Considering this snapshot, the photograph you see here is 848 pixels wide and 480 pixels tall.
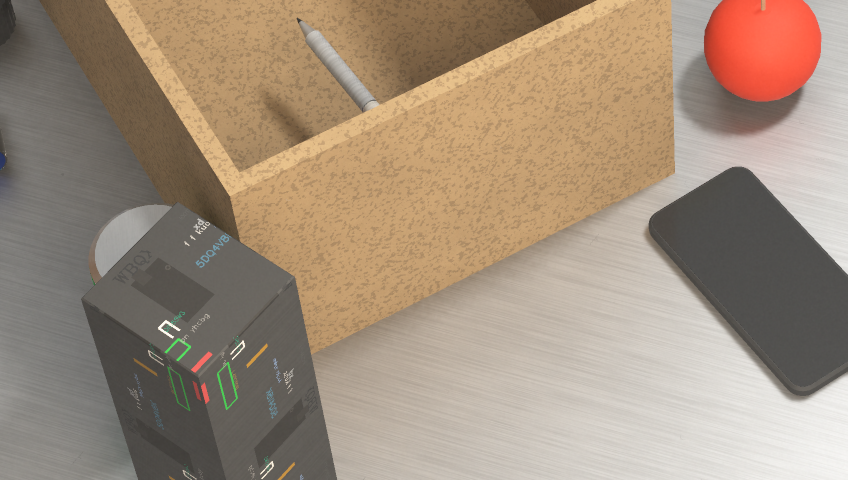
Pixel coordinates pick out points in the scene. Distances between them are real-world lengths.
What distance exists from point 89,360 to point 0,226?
11.1cm

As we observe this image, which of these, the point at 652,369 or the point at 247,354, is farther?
the point at 652,369

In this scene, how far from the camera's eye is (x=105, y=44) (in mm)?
1670

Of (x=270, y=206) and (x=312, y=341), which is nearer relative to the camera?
(x=270, y=206)

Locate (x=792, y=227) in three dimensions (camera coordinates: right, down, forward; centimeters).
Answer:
(20.6, -0.7, 168.0)

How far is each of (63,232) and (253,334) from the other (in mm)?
323

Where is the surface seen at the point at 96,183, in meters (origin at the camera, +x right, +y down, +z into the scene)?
(-0.190, -0.033, 1.747)

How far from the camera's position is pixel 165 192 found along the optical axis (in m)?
1.714

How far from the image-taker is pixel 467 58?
5.817 ft

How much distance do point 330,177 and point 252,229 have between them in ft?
0.159

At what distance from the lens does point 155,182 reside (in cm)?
173.1

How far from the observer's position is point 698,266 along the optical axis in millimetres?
1670

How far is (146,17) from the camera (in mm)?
1811

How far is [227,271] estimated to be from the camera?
1.445 metres

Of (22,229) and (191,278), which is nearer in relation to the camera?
(191,278)

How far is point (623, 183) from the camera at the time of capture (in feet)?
5.572

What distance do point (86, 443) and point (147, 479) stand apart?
84 mm

